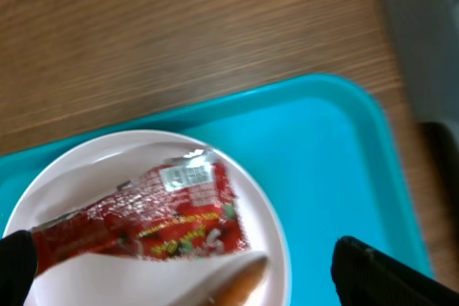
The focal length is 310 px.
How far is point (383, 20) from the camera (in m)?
0.24
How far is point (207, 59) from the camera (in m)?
0.23
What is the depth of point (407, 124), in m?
0.23
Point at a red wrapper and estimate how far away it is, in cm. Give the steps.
Position in the image: (166, 218)
Opposite edges: (49, 221), (235, 199)
Size in pixels = sqrt((235 - 49)^2 + (221 - 199)^2) = 187 px
Physical size ≈ 11.5 cm
Depth = focal length * physical size / size in pixels = 310 * 11.5 / 187 = 19.1 cm
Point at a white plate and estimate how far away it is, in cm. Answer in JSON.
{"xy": [96, 281], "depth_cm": 21.7}
